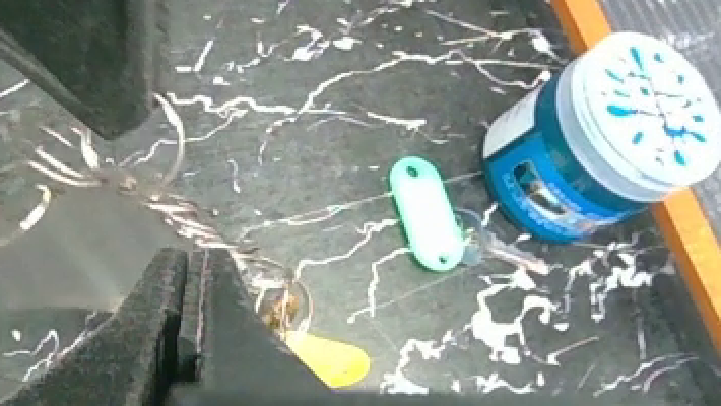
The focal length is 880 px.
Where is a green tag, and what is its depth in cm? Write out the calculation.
Location: (415, 183)
Opposite edges: (403, 159), (448, 270)
Span in pixels = sqrt((448 - 403)**2 + (270 - 159)**2) = 120 px
Physical span ~ 4.9 cm
Distance from the camera = focal length * physical span / span in pixels = 880 * 4.9 / 120 = 35.9 cm
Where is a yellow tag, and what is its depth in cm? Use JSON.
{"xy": [338, 358], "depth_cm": 32.1}
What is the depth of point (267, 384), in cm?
8.5
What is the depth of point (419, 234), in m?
0.351
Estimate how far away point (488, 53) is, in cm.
40.9
